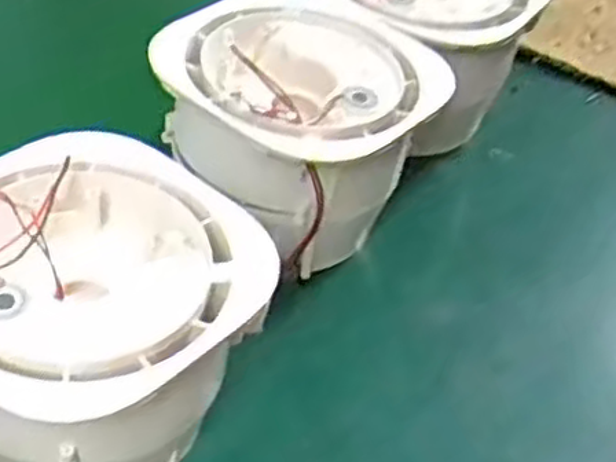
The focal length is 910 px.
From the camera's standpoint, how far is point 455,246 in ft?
1.857

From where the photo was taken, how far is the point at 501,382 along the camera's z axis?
0.475 meters

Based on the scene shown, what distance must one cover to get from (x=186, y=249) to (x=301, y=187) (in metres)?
0.094

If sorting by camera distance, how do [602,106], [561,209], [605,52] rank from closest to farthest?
[561,209]
[602,106]
[605,52]

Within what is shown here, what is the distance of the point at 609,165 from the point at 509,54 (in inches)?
4.06

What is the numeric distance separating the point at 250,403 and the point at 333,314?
0.080 m

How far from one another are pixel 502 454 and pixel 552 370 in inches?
2.76

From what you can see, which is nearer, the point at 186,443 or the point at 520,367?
the point at 186,443

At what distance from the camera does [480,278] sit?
0.540m

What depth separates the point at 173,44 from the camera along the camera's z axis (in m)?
0.486

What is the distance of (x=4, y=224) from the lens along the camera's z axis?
1.238 ft

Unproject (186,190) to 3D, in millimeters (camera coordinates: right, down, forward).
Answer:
(-54, -18, 404)

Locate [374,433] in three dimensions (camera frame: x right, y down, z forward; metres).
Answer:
(0.031, 0.096, 0.434)

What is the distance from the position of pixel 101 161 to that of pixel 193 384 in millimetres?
115

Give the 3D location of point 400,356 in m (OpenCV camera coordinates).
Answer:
(0.048, 0.065, 0.476)

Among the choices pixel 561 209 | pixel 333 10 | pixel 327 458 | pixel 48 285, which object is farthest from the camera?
pixel 561 209

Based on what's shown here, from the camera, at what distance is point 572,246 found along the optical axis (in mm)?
563

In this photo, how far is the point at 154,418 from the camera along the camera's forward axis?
347 millimetres

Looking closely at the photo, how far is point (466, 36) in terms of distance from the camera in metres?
0.560

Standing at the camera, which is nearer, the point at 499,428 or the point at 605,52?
the point at 499,428

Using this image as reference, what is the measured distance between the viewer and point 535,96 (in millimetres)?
695

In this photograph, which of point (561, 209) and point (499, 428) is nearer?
point (499, 428)

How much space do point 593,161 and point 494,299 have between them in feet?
0.539
